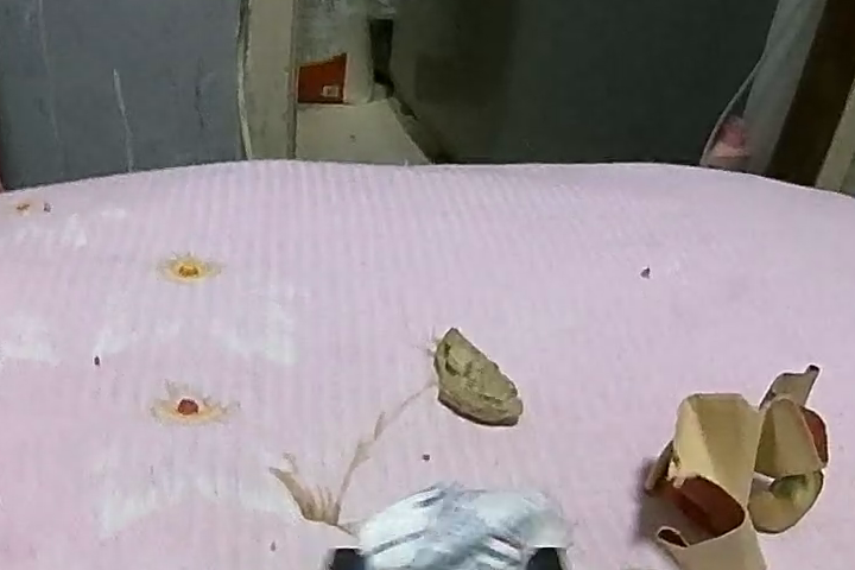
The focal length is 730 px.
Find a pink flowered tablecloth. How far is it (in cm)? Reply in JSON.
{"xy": [672, 298], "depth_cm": 21.4}
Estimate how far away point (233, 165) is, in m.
0.24
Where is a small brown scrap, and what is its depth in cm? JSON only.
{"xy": [479, 386], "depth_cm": 17.7}
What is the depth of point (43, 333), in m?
0.16
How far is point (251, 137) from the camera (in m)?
0.58
